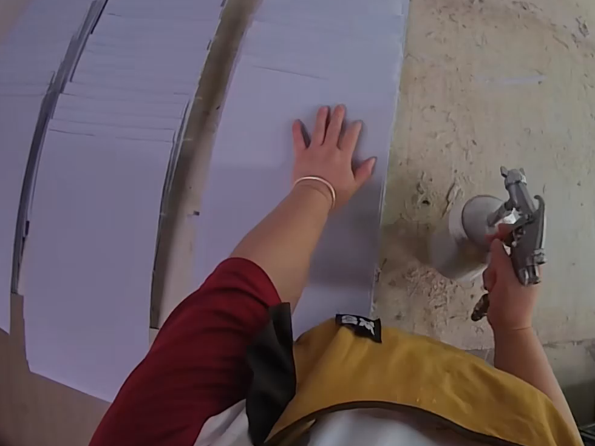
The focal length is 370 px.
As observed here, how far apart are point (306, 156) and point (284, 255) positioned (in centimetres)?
19.0

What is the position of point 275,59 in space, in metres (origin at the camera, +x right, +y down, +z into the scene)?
(-0.048, -0.263, 0.571)

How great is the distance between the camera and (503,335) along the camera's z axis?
37.0 centimetres

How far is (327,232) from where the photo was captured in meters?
0.509

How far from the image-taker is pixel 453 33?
2.142 feet

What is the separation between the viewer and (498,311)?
371 mm

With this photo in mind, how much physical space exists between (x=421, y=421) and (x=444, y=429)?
0.018m

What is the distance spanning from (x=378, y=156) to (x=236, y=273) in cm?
33.1

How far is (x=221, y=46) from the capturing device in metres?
0.619

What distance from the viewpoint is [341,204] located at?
1.692ft

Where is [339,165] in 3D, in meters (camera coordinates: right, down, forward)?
(0.058, -0.081, 0.528)

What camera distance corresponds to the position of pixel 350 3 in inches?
24.08

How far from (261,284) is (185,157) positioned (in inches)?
13.28

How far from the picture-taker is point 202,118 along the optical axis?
1.962 feet

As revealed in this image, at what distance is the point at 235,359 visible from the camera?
220mm

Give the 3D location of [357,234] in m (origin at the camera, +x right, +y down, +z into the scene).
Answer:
(0.084, 0.016, 0.516)
